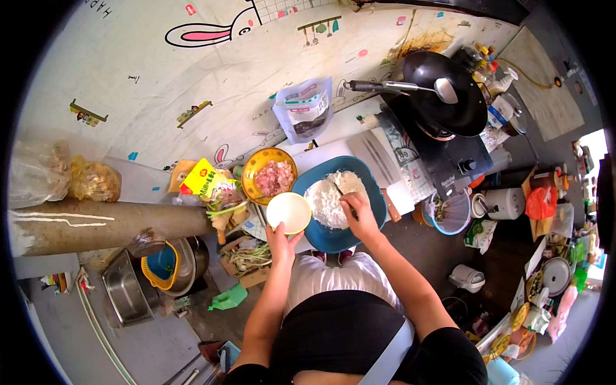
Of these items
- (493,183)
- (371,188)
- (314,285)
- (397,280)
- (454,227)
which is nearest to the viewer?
(397,280)

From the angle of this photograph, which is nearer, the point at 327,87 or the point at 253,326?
the point at 253,326

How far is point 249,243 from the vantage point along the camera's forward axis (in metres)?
1.17

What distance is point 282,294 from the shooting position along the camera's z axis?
0.41 m

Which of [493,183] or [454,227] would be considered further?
[493,183]

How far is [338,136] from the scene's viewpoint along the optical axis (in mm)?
667

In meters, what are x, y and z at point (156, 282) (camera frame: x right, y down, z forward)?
(-0.765, 0.390, 0.701)

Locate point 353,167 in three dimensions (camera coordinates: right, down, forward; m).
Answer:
(0.132, -0.113, 0.600)

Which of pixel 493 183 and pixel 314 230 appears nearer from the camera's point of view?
pixel 314 230

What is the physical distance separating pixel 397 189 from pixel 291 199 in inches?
14.35

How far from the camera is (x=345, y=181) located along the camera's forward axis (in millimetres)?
625

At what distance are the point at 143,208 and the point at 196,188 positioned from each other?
0.18 metres

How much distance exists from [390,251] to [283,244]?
0.24 m

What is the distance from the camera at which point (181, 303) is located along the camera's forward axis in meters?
0.99

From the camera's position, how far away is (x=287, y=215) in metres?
0.50

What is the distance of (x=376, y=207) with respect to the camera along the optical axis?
56.8cm

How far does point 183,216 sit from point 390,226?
1259 millimetres

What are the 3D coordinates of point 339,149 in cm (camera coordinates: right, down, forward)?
(9.8, -18.4, 65.7)

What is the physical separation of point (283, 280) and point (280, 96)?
0.44 metres

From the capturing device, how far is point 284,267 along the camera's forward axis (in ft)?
1.42

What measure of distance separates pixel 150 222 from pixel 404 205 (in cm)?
75.2

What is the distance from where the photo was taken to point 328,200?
632 millimetres

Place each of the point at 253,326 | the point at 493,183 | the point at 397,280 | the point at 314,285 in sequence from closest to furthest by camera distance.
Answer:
the point at 253,326 → the point at 397,280 → the point at 314,285 → the point at 493,183
